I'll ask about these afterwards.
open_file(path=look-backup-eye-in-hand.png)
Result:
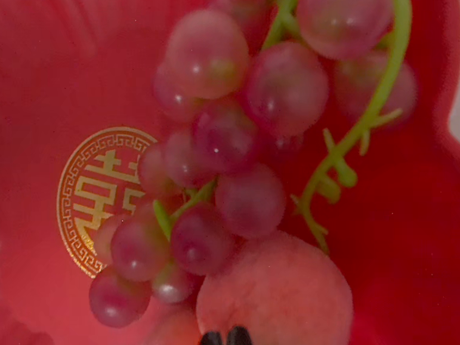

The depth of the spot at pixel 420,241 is 97 millimetres.
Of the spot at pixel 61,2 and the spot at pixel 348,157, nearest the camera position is the spot at pixel 348,157.
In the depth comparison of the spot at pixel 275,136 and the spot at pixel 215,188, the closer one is the spot at pixel 275,136.
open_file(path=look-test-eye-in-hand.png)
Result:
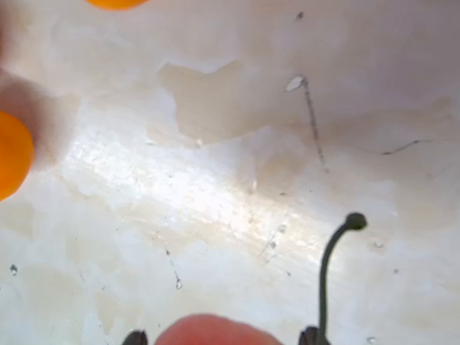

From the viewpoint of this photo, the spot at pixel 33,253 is 179 millimetres away.
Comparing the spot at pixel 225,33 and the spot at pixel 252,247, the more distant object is the spot at pixel 252,247.
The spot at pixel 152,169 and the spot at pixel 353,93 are 80 millimetres apart.
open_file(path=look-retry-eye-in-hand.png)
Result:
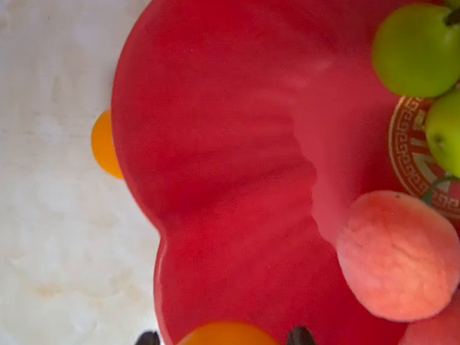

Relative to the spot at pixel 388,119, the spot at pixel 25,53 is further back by 40 millimetres.
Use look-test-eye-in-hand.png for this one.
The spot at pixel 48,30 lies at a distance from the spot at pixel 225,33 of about 66 millimetres.
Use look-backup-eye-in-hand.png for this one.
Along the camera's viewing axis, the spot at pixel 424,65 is 86 millimetres out.
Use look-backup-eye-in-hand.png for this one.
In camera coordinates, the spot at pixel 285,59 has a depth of 79 millimetres.
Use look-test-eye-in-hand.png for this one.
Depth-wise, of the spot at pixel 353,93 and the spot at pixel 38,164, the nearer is the spot at pixel 353,93.
